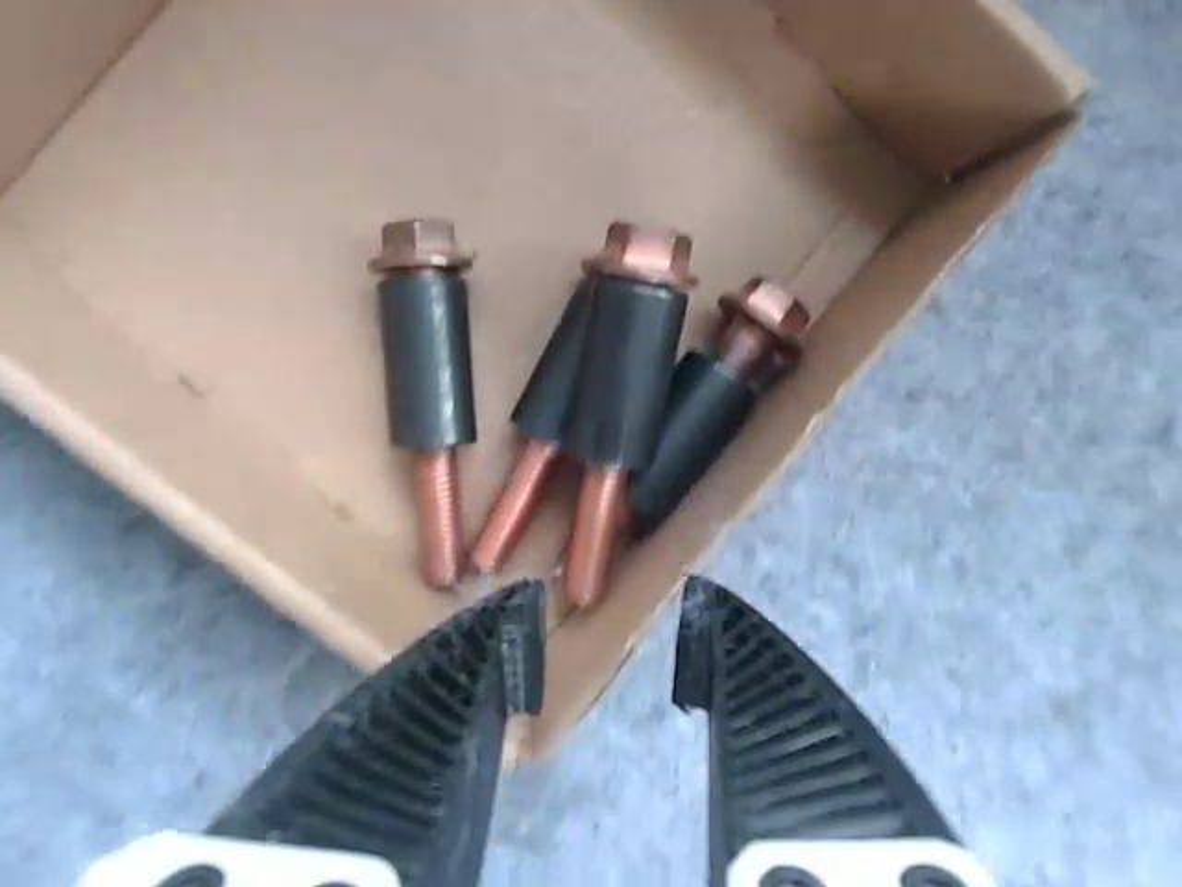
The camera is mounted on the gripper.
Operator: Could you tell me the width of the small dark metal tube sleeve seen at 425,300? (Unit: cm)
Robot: 1.6 cm
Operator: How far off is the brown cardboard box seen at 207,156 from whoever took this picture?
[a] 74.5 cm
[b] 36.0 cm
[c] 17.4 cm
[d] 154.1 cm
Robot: [c]
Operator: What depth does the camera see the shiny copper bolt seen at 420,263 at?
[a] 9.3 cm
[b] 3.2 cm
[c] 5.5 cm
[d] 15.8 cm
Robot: [d]
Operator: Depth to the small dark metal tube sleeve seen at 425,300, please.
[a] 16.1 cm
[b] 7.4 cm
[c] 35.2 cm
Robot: [a]
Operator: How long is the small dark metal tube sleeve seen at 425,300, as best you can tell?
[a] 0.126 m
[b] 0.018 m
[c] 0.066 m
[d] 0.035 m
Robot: [d]
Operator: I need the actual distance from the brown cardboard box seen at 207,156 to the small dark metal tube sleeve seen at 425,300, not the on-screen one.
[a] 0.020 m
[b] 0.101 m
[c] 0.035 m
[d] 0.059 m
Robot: [d]
